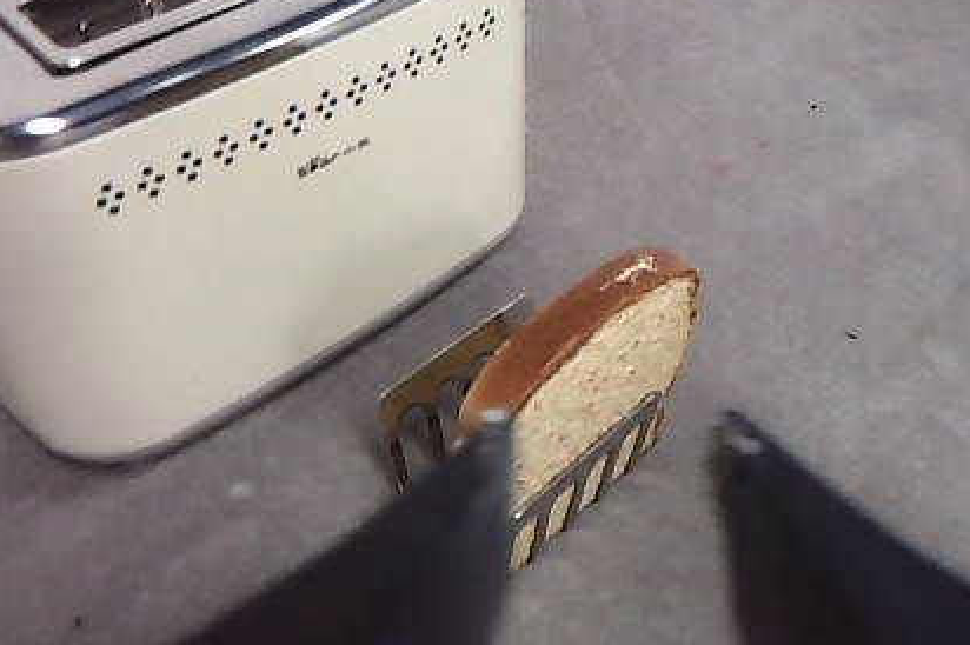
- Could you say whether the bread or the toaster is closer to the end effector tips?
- The bread.
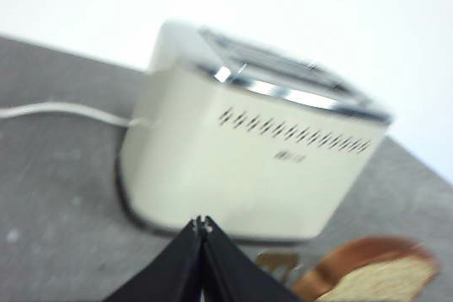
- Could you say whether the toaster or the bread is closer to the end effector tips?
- The bread.
